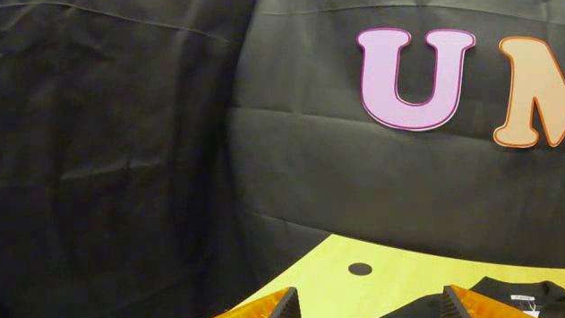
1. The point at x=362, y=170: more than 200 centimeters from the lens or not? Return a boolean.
False
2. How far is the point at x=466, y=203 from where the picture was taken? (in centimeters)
About 56.2 centimeters
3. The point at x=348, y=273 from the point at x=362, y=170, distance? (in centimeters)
About 30.9 centimeters
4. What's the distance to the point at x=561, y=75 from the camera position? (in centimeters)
About 38.2 centimeters
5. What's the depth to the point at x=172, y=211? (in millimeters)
About 778 millimeters
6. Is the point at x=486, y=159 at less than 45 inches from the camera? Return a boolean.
True
